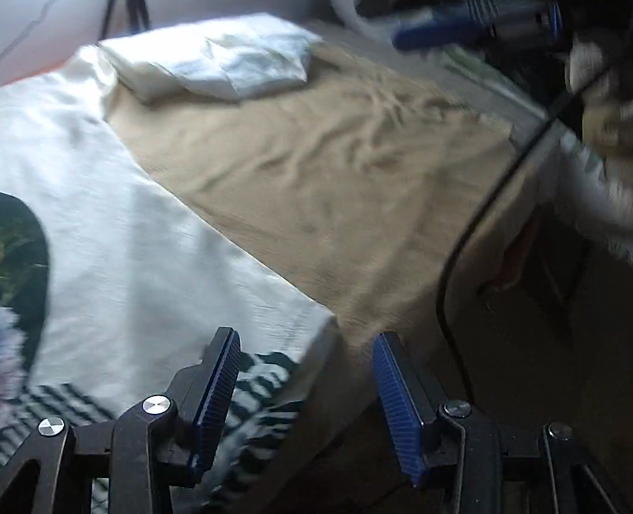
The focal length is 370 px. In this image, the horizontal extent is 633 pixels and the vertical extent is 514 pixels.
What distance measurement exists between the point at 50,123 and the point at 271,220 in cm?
28.1

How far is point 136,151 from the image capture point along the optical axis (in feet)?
0.84

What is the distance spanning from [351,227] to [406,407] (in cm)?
15.2

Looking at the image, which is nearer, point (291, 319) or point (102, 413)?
point (102, 413)

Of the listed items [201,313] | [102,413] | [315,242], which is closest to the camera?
[102,413]

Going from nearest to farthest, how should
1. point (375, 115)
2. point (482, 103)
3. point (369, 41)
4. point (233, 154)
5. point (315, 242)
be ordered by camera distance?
point (315, 242) → point (233, 154) → point (375, 115) → point (482, 103) → point (369, 41)

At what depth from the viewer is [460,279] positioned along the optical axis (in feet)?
0.72

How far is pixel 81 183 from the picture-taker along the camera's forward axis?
227 mm

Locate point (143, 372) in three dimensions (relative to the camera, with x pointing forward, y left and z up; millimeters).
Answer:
(148, 79, -55)

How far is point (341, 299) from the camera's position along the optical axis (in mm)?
187

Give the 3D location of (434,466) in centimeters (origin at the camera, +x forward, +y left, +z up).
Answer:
(6.5, -2.6, -4.5)

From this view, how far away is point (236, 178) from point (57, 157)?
0.17 meters

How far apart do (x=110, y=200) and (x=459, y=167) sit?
277 mm

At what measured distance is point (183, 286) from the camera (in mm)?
182

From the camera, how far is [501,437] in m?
0.07

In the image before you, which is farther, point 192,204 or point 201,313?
point 192,204

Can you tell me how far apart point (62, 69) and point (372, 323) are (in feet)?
1.72

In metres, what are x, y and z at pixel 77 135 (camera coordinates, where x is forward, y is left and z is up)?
(0.269, 0.221, 0.110)

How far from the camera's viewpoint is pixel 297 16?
0.72 m

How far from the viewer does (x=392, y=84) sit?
1.312 ft

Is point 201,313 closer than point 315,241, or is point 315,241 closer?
point 201,313

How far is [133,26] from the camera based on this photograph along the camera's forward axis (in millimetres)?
445

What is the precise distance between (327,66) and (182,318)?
378 mm
